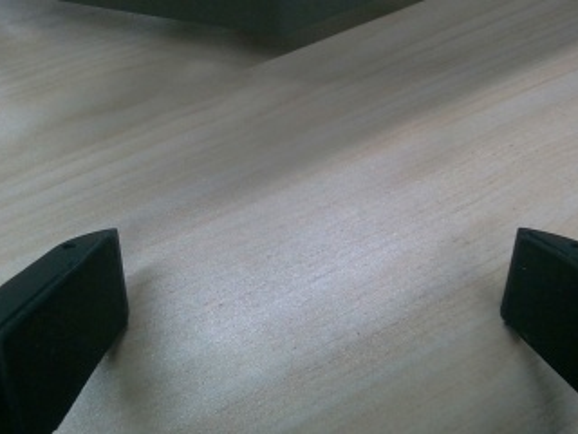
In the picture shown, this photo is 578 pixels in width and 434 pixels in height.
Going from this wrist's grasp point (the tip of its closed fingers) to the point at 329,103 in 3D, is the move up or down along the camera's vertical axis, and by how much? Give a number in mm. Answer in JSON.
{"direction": "up", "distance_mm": 39}

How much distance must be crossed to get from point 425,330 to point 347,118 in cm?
5.8

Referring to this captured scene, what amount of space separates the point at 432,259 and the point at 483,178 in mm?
28

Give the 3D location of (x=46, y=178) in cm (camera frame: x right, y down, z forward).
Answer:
(-6.1, -1.0, 9.6)

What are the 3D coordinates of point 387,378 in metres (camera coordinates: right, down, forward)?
(0.019, 0.032, 0.078)

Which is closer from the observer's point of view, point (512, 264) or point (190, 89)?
point (512, 264)

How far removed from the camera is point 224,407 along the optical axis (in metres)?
0.074

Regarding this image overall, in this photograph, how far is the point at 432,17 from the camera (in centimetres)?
12.8

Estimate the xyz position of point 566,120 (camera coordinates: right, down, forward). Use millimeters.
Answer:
(77, -27, 110)

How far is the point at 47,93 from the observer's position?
4.25 inches

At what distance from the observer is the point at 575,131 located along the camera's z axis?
4.29 inches

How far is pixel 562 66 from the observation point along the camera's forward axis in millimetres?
120

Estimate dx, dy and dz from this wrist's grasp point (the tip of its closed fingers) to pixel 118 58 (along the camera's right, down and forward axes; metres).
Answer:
(-0.056, -0.055, 0.001)

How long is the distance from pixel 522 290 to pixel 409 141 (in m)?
0.047

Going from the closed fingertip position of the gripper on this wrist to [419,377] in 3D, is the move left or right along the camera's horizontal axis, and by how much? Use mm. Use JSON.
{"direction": "right", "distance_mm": 21}

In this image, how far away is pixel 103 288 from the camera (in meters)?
0.068

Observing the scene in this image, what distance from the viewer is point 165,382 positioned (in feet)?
0.248

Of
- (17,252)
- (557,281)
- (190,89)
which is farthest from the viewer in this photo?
(190,89)

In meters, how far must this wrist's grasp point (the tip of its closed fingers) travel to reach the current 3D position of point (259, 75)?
0.051

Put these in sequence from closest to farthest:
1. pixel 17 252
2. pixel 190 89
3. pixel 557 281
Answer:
pixel 557 281 < pixel 17 252 < pixel 190 89

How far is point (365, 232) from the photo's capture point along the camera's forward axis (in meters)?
0.092

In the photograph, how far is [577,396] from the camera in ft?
0.241

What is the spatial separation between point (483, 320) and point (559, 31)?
102mm

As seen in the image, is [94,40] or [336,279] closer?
[336,279]

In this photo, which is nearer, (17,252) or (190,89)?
(17,252)

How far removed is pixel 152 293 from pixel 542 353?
0.076m
